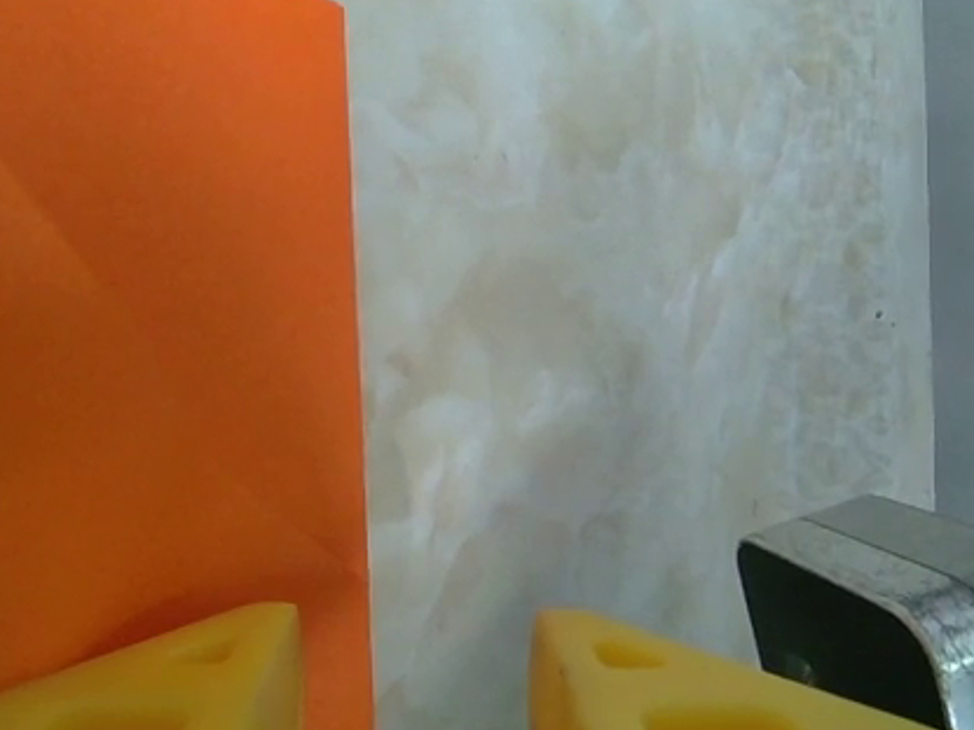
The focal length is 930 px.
Must the end effector translate rightward to align with the paper at pixel 26,260? Reply YES or NO.
Answer: NO
